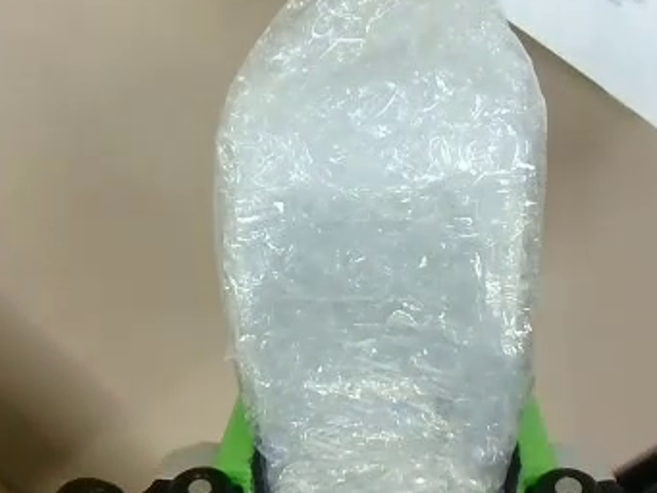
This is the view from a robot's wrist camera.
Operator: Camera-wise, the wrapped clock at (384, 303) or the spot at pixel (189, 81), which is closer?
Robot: The wrapped clock at (384, 303).
